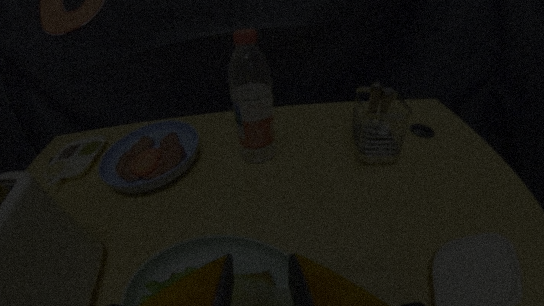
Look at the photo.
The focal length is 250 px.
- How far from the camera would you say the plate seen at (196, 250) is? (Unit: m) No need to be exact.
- Approx. 0.26 metres
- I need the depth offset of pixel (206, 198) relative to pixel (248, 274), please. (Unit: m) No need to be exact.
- Approx. 0.13 metres
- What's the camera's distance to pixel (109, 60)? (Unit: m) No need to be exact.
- Approx. 0.56 metres
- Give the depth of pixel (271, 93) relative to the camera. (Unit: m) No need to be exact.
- Approx. 0.35 metres
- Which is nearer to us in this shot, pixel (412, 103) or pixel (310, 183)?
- Pixel (310, 183)
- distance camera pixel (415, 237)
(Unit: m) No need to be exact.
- Approx. 0.26 metres
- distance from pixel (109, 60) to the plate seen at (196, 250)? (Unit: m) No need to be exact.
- Approx. 0.67 metres
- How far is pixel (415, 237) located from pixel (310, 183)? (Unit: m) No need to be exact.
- Approx. 0.18 metres
